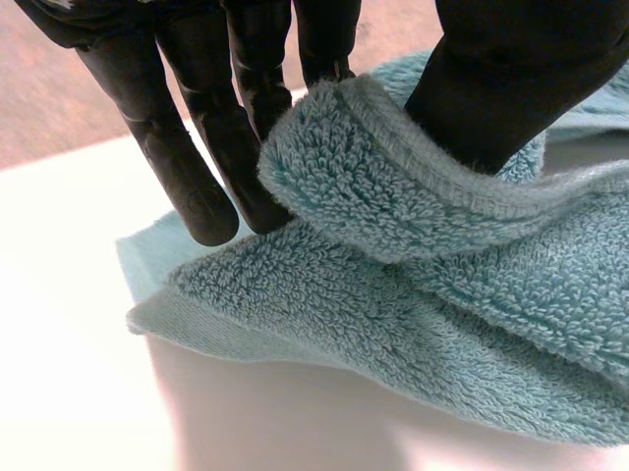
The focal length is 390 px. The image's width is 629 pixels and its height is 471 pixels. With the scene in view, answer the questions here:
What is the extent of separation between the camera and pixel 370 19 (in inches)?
26.62

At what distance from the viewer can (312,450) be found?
0.257 m

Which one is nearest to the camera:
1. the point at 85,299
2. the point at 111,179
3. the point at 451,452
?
the point at 451,452

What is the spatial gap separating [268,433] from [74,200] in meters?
0.377

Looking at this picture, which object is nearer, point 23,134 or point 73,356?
point 73,356

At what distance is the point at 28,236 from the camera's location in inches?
16.77

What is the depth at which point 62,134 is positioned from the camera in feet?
1.994

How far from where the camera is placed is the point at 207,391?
290mm

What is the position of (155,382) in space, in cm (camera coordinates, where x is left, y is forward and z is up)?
(12.2, 29.4, -11.0)

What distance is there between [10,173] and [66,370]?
40.9cm

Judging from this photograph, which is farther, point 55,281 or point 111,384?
point 55,281

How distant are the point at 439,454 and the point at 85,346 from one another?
0.288m

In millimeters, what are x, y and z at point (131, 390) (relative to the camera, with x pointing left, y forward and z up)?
(140, 290, -115)

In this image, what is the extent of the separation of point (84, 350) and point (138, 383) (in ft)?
0.210

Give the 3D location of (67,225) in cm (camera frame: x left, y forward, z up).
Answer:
(28.2, 43.6, 1.6)

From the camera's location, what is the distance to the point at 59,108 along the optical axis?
1.935 feet

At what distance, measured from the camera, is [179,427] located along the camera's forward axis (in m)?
0.272

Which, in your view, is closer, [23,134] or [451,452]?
[451,452]

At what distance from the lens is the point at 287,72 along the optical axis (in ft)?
2.212

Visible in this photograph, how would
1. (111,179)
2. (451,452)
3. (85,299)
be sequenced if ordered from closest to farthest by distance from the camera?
1. (451,452)
2. (85,299)
3. (111,179)

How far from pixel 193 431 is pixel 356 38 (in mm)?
664

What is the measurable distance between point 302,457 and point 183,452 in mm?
82

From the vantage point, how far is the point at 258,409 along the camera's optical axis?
0.279m
